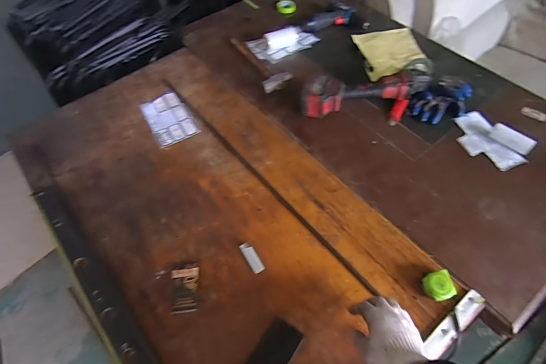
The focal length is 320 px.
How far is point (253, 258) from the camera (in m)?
0.72
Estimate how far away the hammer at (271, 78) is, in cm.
103.8
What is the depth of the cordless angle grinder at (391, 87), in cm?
91.2
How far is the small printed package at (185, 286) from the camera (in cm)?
68.0
